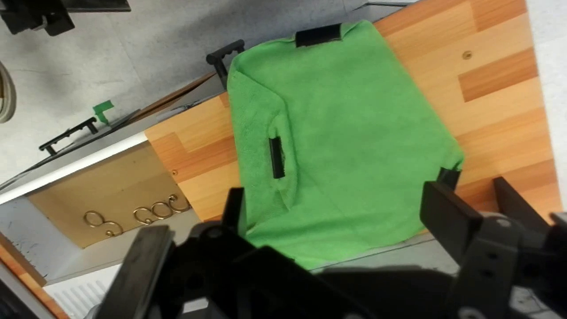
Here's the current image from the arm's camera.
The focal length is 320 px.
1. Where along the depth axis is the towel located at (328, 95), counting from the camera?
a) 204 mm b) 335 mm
b
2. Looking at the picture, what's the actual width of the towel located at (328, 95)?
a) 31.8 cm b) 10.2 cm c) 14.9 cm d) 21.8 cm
d
